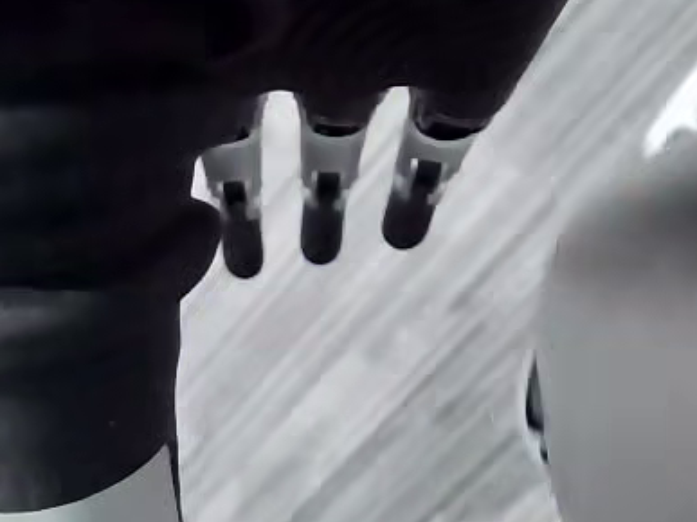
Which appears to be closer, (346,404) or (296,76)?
(296,76)

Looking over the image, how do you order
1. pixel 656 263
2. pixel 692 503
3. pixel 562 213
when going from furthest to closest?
pixel 562 213, pixel 656 263, pixel 692 503

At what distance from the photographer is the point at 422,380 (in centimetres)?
54.4

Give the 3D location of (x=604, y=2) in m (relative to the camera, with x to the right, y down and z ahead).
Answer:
(0.230, -0.230, 0.546)

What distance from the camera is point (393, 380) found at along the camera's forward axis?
55.3cm

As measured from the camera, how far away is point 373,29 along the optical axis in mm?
65

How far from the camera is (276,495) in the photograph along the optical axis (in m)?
0.570

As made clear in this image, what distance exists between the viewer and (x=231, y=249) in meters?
0.157

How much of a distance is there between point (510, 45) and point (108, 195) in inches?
2.14

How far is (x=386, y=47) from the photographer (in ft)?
0.223

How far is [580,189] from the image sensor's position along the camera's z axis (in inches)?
20.70

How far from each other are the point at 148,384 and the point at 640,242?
4.92 inches

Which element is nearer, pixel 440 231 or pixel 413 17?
pixel 413 17

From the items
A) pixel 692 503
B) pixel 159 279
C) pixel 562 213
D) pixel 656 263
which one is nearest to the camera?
pixel 159 279

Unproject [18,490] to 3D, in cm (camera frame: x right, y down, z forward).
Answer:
(-3.6, 2.5, 5.3)

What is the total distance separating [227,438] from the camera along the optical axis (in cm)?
59.9

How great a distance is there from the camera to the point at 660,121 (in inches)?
20.21

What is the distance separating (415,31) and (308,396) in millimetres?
543

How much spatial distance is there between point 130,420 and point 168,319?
1.3 cm

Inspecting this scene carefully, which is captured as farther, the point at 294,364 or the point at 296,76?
the point at 294,364

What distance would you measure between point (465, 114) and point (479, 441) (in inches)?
18.98

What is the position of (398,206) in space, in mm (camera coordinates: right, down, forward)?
(14, -15, 160)

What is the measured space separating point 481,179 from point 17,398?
1.772 ft
